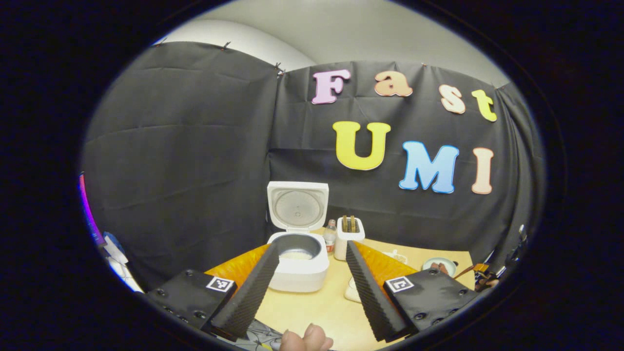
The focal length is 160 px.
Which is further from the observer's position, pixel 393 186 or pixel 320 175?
pixel 320 175

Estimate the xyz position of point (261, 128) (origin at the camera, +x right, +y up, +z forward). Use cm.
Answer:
(-40.5, 45.1, 115.1)

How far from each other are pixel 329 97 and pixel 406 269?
3.867ft

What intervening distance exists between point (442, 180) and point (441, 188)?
0.055 metres

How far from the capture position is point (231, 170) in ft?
3.158

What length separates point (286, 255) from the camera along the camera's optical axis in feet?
2.112

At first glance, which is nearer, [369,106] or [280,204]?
[280,204]

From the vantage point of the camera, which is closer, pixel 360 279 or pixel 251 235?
pixel 360 279

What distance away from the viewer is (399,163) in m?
0.803

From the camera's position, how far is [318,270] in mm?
417

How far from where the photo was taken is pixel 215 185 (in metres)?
0.861

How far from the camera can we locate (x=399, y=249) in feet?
2.374

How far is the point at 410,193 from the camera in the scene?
0.792 m

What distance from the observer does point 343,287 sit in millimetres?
489

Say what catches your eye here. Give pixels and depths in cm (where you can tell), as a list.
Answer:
- white square rice cooker [298, 261]: 45.9 cm
- small clear bottle [330, 236]
- light wooden tabletop [321, 307]

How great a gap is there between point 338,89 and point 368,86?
22.9 centimetres

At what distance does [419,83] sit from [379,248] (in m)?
1.189

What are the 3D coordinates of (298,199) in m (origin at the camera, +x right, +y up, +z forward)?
(-0.058, -0.101, 0.651)
